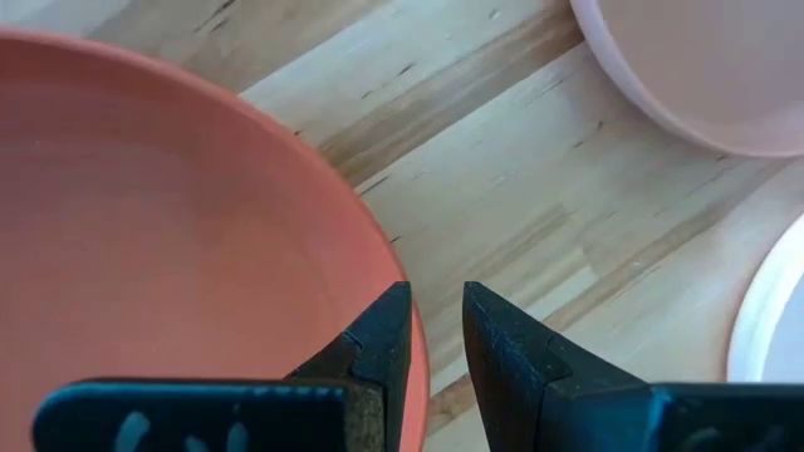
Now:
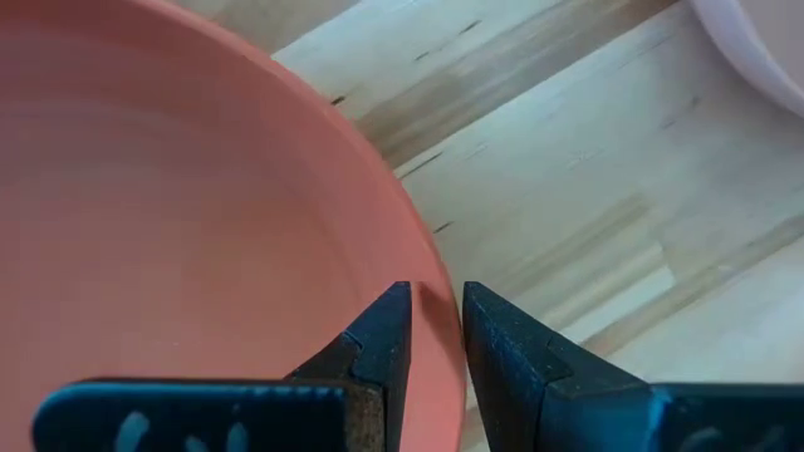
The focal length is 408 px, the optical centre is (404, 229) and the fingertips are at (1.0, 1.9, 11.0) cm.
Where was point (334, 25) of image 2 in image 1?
[291, 69]
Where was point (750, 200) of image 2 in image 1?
[652, 206]
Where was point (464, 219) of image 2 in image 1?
[414, 230]
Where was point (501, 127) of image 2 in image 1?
[438, 153]
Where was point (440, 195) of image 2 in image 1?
[392, 210]
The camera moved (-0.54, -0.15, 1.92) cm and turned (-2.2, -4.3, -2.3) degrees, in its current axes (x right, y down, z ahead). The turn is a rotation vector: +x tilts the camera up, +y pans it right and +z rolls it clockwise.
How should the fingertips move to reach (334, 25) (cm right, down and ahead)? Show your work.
Match in image 1: (291, 69)
Lens distortion: small
With the camera's turn undone = (291, 69) rotated by (2.2, 4.3, 2.3) degrees = (329, 50)
Parallax in y = 50 - 25 = 25 px
Pixels from centre = 50 - 229 = -179 px
Depth = (focal length * move down - pixels from centre * move ahead) / parallax = (408 * (-0.15) - (-179) * 1.92) / 25 = (-61.2 - (-343.68)) / 25 = 282.48 / 25 = 11.3 cm
Right of the camera = (x - centre x) * depth / focal length = (334 - 404) * 11.3 / 408 = -1.9 cm
Down from the camera = (y - centre y) * depth / focal length = (25 - 229) * 11.3 / 408 = -5.7 cm
From the fingertips = (right, down, depth) - fingertips = (-1.9, -5.7, 11.3) - (1.0, 1.9, 11.0) = (-2.9, -7.6, 0.3) cm
If I closed now, would that point be between the fingertips? no
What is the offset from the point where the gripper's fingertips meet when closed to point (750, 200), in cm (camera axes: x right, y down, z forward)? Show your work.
Match in image 1: (652, 206)
Lens distortion: small
With the camera's turn undone = (652, 206) rotated by (2.2, 4.3, 2.3) degrees = (698, 200)
Parallax in x = 698 - 750 = -52 px
Pixels from centre = 698 - 404 = 294 px
Depth = (focal length * move right - pixels from centre * move ahead) / parallax = (408 * (-0.54) - 294 * 1.92) / (-52) = (-220.32 - 564.48) / (-52) = -784.8 / (-52) = 15.1 cm
Right of the camera ≈ 13.0 cm
Down from the camera ≈ -1.1 cm
From the fingertips = (right, down, depth) - fingertips = (13.0, -1.1, 15.1) - (1.0, 1.9, 11.0) = (12.0, -3.0, 4.1) cm
If I closed now, would that point be between the fingertips? no
